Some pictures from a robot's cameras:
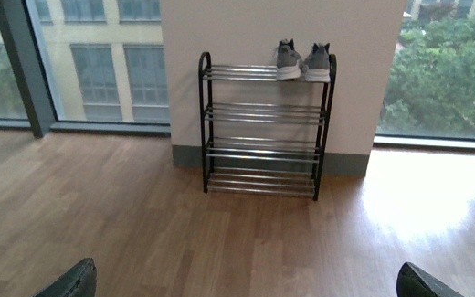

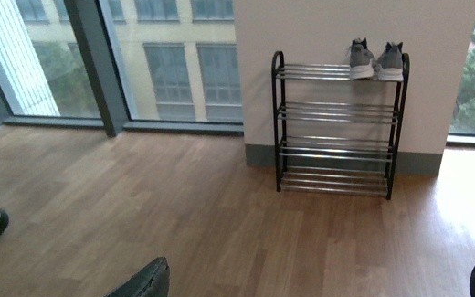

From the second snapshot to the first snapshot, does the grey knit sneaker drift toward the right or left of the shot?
left
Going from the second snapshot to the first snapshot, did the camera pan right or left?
right
